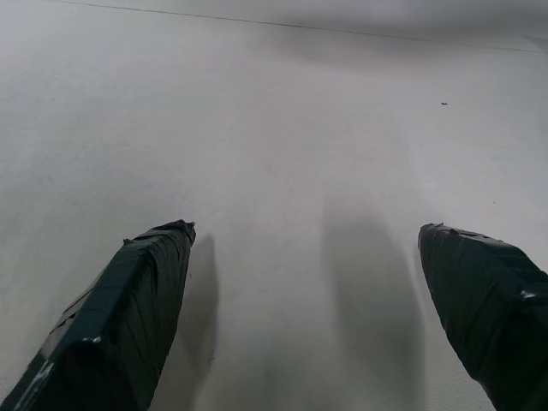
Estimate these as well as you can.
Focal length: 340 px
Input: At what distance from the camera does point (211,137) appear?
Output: 6.0 inches
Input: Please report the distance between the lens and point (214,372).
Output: 3.5 inches
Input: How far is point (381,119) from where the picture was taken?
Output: 6.7 inches
